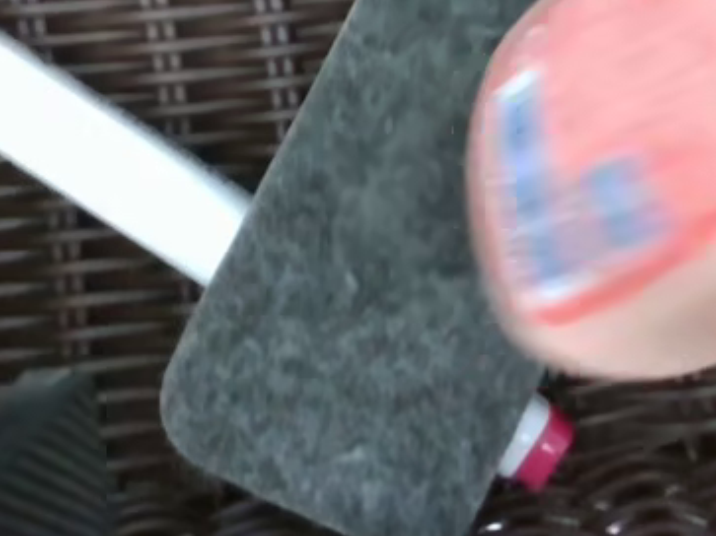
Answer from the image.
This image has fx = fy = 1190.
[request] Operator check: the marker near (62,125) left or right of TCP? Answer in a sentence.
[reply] Horizontally, the marker near (62,125) is offset from the gripper to the left.
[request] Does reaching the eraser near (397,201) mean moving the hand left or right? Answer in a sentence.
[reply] The lateral correction needed for the eraser near (397,201) is to the left.
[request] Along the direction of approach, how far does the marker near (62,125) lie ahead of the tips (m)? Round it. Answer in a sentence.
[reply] The fingertips would come level with the marker near (62,125) after a forward move of 0.07 m.
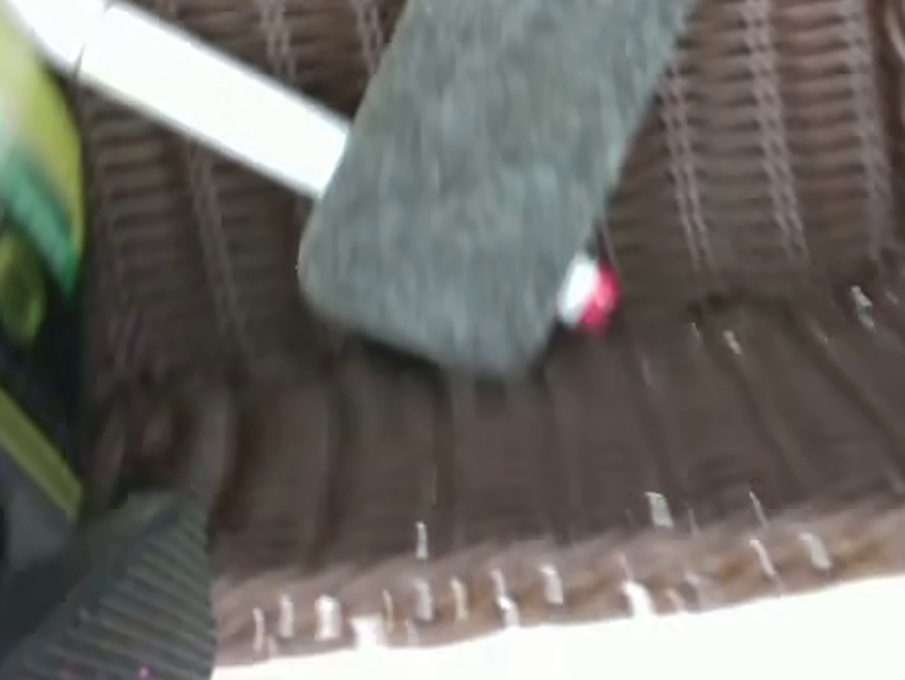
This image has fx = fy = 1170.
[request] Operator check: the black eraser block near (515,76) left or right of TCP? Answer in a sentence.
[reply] Horizontally, the black eraser block near (515,76) is offset from the gripper to the left.
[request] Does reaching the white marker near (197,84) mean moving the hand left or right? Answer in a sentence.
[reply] The lateral correction needed for the white marker near (197,84) is to the left.
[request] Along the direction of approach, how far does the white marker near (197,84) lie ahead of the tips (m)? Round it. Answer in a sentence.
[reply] The fingertips would come level with the white marker near (197,84) after a forward move of 0.12 m.
